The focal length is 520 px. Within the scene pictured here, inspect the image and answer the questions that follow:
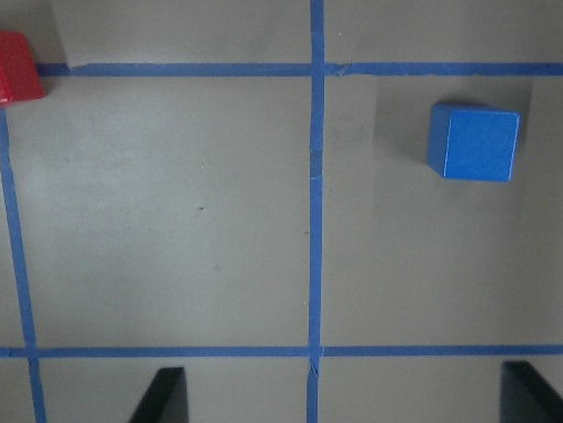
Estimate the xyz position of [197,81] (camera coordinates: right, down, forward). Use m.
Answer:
(-0.065, -0.100, 0.398)

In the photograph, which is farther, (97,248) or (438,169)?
(97,248)

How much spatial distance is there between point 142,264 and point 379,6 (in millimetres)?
281

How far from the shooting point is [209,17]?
38.4 cm

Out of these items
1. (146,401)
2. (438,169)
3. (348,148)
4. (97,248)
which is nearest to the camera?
(146,401)

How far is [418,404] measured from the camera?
47.2 centimetres

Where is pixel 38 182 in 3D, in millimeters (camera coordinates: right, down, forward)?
(-195, -23, 423)

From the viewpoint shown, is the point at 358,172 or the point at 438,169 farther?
the point at 358,172

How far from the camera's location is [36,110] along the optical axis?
40.8 cm

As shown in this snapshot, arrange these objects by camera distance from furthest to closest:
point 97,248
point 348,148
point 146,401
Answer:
1. point 97,248
2. point 348,148
3. point 146,401

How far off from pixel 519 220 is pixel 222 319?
0.866 ft

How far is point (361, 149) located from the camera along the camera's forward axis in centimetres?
40.9

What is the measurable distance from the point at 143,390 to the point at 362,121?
12.00 inches

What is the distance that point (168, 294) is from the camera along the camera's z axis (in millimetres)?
447

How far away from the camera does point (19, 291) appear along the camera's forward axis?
1.472 feet

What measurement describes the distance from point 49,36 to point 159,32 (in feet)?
0.273

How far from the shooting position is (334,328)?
1.485ft

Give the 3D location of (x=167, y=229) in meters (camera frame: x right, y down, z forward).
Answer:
(-0.094, 0.014, 0.431)

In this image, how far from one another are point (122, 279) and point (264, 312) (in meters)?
0.123

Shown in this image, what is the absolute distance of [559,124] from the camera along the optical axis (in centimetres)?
40.0

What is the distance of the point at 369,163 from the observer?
412 millimetres

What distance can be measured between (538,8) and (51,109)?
0.381 meters

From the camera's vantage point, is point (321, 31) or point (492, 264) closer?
point (321, 31)
